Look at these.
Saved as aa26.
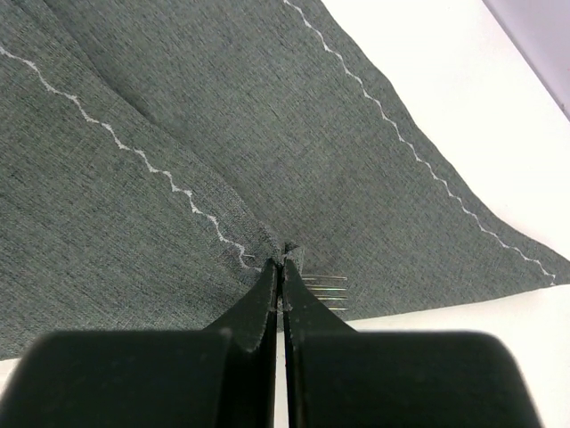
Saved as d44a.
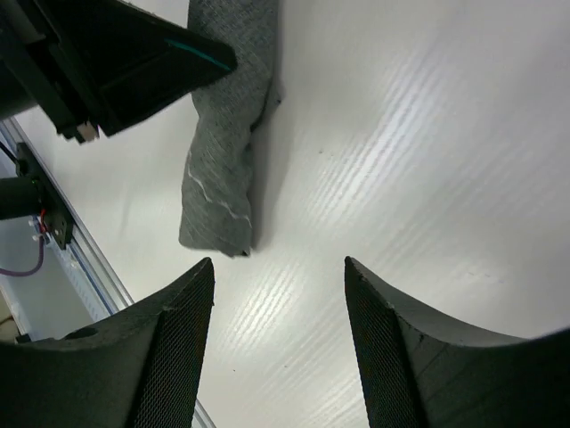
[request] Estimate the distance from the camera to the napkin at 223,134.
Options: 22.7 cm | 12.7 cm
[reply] 22.7 cm
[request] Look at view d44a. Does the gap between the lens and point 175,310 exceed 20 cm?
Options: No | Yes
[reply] No
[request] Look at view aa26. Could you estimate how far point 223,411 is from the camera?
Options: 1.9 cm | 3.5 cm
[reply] 3.5 cm
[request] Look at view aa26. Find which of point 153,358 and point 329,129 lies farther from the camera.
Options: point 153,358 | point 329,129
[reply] point 329,129
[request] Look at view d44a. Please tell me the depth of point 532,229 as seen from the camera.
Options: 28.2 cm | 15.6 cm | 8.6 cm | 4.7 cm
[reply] 15.6 cm
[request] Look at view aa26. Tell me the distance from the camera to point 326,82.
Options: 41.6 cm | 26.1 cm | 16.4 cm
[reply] 26.1 cm
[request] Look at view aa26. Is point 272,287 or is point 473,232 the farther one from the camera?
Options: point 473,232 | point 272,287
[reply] point 473,232
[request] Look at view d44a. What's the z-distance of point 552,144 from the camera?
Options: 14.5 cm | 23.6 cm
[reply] 14.5 cm
